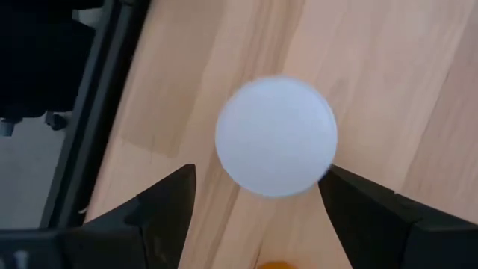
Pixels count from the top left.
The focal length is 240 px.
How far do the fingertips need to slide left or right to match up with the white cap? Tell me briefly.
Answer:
For the white cap: 0.3 cm to the right.
